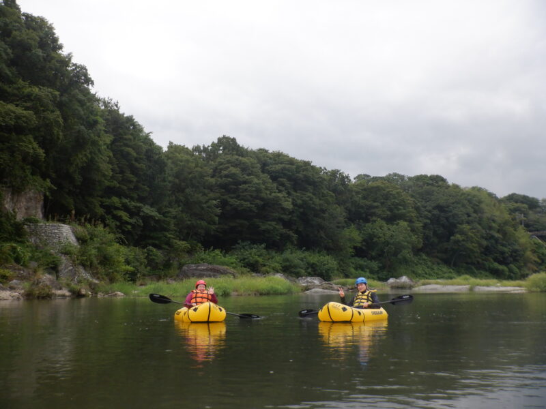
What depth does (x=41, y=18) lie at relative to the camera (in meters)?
30.0

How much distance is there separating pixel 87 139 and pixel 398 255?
4294cm

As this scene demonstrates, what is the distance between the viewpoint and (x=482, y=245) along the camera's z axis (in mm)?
74812

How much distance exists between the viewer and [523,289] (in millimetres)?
36719

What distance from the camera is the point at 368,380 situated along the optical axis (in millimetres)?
6391

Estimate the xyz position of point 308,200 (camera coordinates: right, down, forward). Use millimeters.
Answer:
(3833, -484, 56094)

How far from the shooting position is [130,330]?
1163cm

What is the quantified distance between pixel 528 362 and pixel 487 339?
109 inches

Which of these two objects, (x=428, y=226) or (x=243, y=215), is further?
(x=428, y=226)

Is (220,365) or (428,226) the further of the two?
(428,226)

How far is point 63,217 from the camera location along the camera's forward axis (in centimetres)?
3225

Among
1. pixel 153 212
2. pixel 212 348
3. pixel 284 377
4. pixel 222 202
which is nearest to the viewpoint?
pixel 284 377

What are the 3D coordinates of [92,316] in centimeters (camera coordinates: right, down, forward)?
(-514, 320, 1466)

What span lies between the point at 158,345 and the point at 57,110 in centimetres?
2119

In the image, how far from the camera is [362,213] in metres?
70.3

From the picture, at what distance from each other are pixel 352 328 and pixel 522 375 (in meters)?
6.23

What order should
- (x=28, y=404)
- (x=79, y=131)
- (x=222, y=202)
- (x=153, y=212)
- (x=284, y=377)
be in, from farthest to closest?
1. (x=222, y=202)
2. (x=153, y=212)
3. (x=79, y=131)
4. (x=284, y=377)
5. (x=28, y=404)

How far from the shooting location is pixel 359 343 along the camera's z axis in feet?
31.8

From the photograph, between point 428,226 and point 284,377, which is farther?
point 428,226

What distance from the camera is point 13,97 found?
26.1 metres

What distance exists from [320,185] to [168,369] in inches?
2084

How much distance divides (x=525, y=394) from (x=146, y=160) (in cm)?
3762

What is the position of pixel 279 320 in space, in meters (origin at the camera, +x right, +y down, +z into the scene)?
(0.18, 3.28, 14.57)
